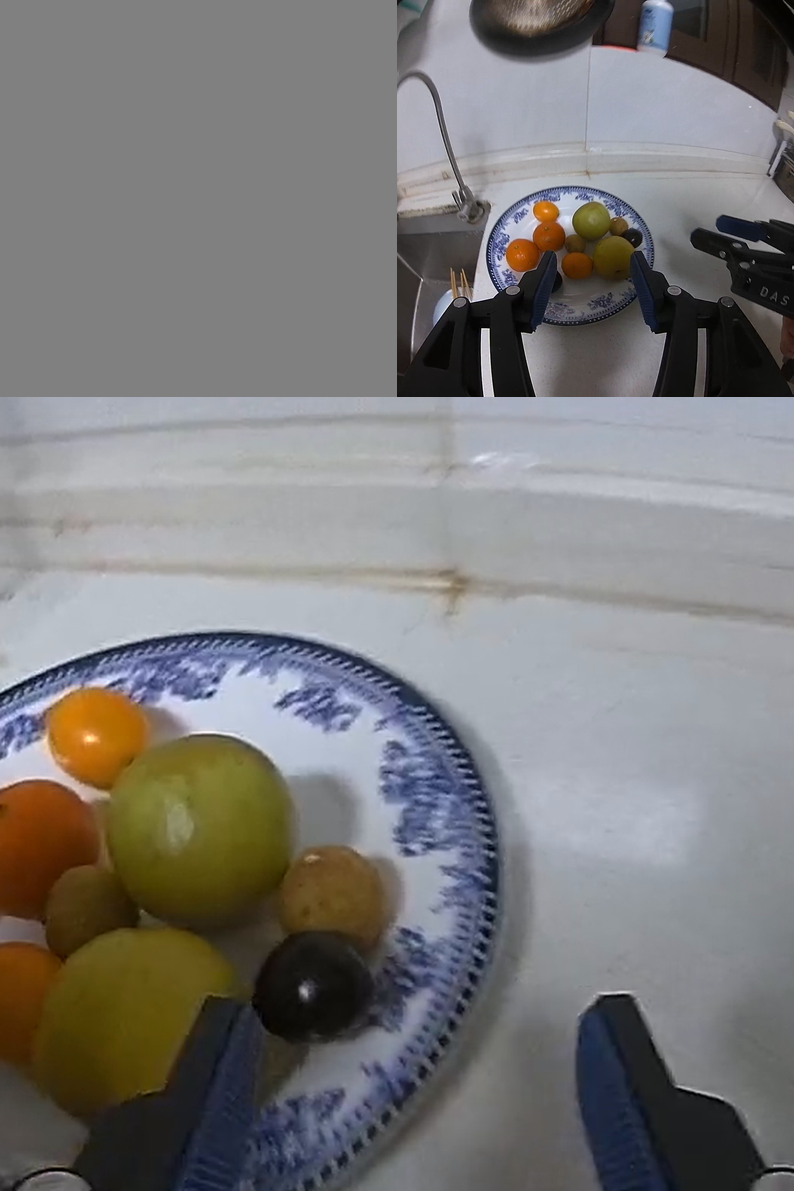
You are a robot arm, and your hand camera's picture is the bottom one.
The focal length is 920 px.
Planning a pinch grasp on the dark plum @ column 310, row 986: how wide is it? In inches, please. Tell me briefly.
Edge to edge, the dark plum @ column 310, row 986 spans 1.1 in.
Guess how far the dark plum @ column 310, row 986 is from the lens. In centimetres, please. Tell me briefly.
The depth of the dark plum @ column 310, row 986 is 19.2 cm.
